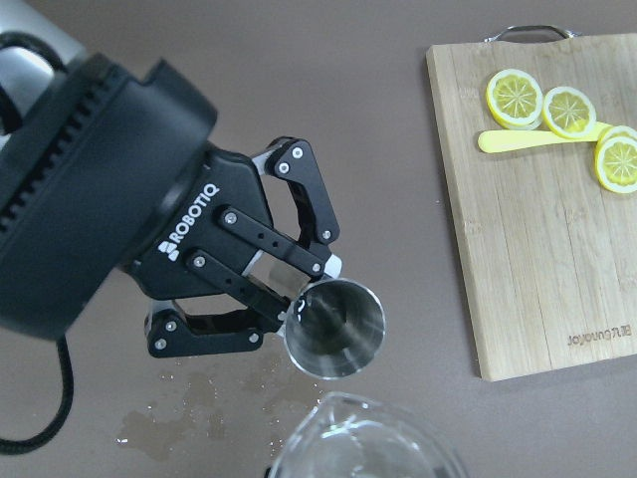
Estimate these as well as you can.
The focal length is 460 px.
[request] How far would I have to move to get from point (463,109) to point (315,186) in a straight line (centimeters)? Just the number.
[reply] 27.7
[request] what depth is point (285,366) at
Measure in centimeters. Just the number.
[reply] 41.4
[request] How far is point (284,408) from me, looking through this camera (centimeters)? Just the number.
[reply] 41.0
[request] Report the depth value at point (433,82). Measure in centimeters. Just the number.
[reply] 46.1
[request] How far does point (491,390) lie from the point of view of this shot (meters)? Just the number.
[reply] 0.439
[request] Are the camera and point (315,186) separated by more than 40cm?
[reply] no
